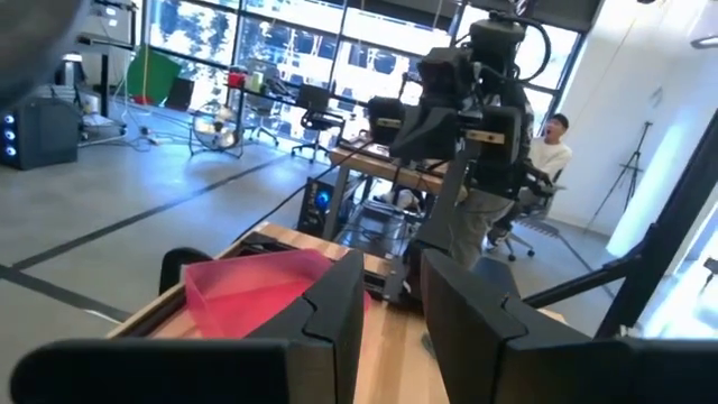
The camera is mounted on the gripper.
does the camera sit more than 40 ft from pixel (223,100) No
Distance from pixel (357,193) to pixel (320,287)? Roughly 10.2 ft
what is distance between pixel (230,89) and pixel (223,100) Roughly 0.7 ft
Please report the distance between the lens and pixel (148,294). Roughly 6.1 ft
Is pixel (357,193) nearer to the camera than pixel (230,89), or the other way round? Pixel (357,193)
